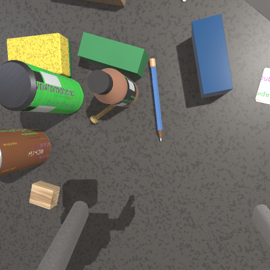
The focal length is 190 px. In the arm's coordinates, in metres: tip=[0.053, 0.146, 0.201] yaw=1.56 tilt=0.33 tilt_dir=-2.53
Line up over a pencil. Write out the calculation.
Pencil: at (156, 97)
Spot straight below the gripper: (185, 143)
Gap right in the image: about -0.052 m
Gap up in the image: about 0.078 m
Image right, in the arm's axes = (cos(yaw), sin(yaw)) = (cos(1.56), sin(1.56)) = (0.011, 1.000)
Image up, in the arm's axes = (-sin(yaw), cos(yaw)) = (-1.000, 0.011)
Move = gap right * image right + gap up * image up = -0.052 * (0.011, 1.000) + 0.078 * (-1.000, 0.011) = (-0.079, -0.051) m
New position = tip + move = (0.053, 0.146) + (-0.079, -0.051) = (-0.026, 0.095) m
Distance to move = sqrt((-0.079)^2 + (-0.051)^2) = 0.094 m
Lined up before the move (within 0.02 m)? 0.094 >= 0.02, so no
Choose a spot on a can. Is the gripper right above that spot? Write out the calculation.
Can: at (35, 89)
Spot straight below the gripper: (185, 143)
Gap right in the image: about -0.190 m
Gap up in the image: about 0.074 m
Image right, in the arm's axes = (cos(yaw), sin(yaw)) = (cos(1.56), sin(1.56)) = (0.011, 1.000)
Image up, in the arm's axes = (-sin(yaw), cos(yaw)) = (-1.000, 0.011)
Move = gap right * image right + gap up * image up = -0.190 * (0.011, 1.000) + 0.074 * (-1.000, 0.011) = (-0.076, -0.189) m
New position = tip + move = (0.053, 0.146) + (-0.076, -0.189) = (-0.023, -0.043) m
Distance to move = sqrt((-0.076)^2 + (-0.189)^2) = 0.204 m
Lined up (within 0.02 m)? 0.204 >= 0.02, so no
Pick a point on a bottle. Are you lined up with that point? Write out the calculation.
Bottle: at (112, 87)
Spot straight below the gripper: (185, 143)
Gap right in the image: about -0.097 m
Gap up in the image: about 0.082 m
Image right, in the arm's axes = (cos(yaw), sin(yaw)) = (cos(1.56), sin(1.56)) = (0.011, 1.000)
Image up, in the arm's axes = (-sin(yaw), cos(yaw)) = (-1.000, 0.011)
Move = gap right * image right + gap up * image up = -0.097 * (0.011, 1.000) + 0.082 * (-1.000, 0.011) = (-0.083, -0.096) m
New position = tip + move = (0.053, 0.146) + (-0.083, -0.096) = (-0.030, 0.050) m
Distance to move = sqrt((-0.083)^2 + (-0.096)^2) = 0.127 m
Lined up (within 0.02 m)? 0.127 >= 0.02, so no
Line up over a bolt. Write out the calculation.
Bolt: at (101, 113)
Spot straight below the gripper: (185, 143)
Gap right in the image: about -0.151 m
Gap up in the image: about 0.047 m
Image right, in the arm's axes = (cos(yaw), sin(yaw)) = (cos(1.56), sin(1.56)) = (0.011, 1.000)
Image up, in the arm's axes = (-sin(yaw), cos(yaw)) = (-1.000, 0.011)
Move = gap right * image right + gap up * image up = -0.151 * (0.011, 1.000) + 0.047 * (-1.000, 0.011) = (-0.049, -0.150) m
New position = tip + move = (0.053, 0.146) + (-0.049, -0.150) = (0.004, -0.004) m
Distance to move = sqrt((-0.049)^2 + (-0.150)^2) = 0.158 m
Lined up before the move (within 0.02 m)? 0.158 >= 0.02, so no
